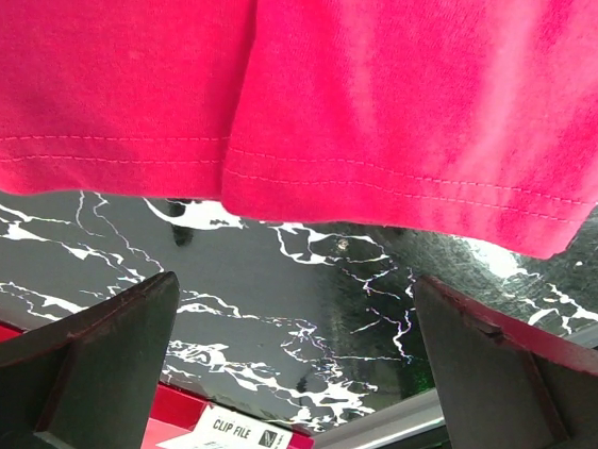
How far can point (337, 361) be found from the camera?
0.707ft

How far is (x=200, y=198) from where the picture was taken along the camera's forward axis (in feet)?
0.43

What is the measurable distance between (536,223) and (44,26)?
14.8 centimetres

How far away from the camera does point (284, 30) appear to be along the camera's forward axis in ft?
0.31

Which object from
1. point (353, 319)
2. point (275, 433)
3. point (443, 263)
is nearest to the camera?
point (443, 263)

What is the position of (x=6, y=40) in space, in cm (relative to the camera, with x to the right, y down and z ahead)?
(-7.0, -4.4, 9.9)

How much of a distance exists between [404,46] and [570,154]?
0.06m

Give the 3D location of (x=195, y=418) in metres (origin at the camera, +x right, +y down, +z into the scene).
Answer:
(-0.060, 0.113, 0.237)

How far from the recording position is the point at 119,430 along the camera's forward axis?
0.10 meters

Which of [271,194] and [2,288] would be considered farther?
[2,288]

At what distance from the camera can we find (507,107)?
0.371 feet

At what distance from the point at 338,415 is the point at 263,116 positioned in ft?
0.72

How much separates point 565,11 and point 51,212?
0.528 ft

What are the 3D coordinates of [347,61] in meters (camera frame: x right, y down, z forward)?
(0.012, -0.040, 0.101)

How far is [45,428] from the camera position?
71mm

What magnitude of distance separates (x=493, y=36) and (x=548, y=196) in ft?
0.18

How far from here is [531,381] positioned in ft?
0.25

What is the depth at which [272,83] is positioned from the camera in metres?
0.10

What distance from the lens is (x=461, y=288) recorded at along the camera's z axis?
177 millimetres

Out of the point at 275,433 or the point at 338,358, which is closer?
the point at 338,358

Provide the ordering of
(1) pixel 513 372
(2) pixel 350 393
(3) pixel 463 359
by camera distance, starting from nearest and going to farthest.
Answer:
(1) pixel 513 372 < (3) pixel 463 359 < (2) pixel 350 393

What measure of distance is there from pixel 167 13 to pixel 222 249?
0.08 m
